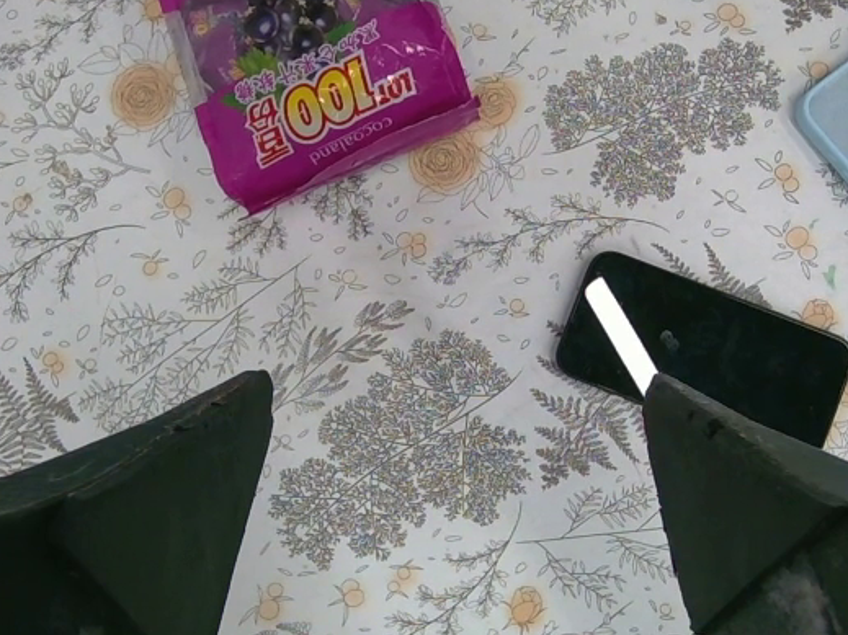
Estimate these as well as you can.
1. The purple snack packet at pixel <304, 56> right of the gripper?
No
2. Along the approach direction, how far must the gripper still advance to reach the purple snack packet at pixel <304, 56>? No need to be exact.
191 millimetres
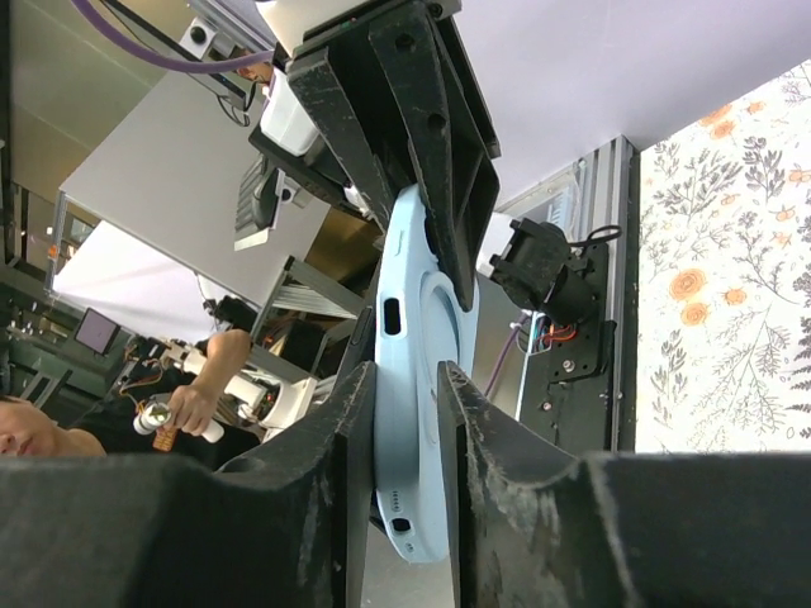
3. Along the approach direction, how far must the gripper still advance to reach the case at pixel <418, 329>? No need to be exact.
29 millimetres
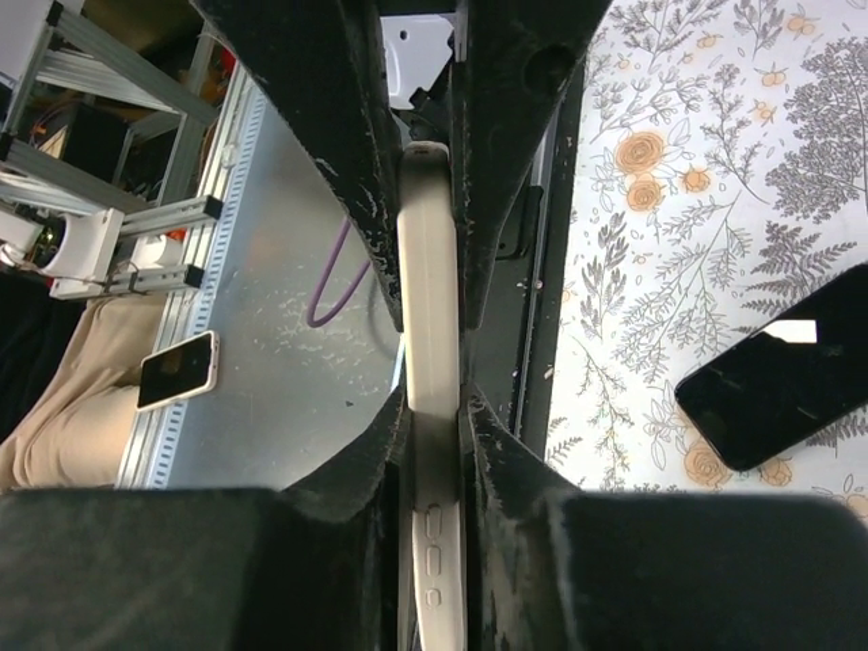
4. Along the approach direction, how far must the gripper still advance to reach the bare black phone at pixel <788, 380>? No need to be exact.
111 millimetres
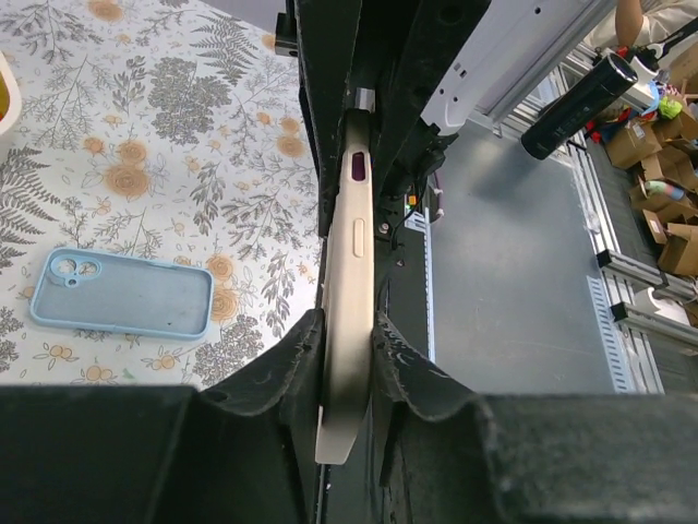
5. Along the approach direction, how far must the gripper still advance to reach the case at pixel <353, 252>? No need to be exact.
13 millimetres
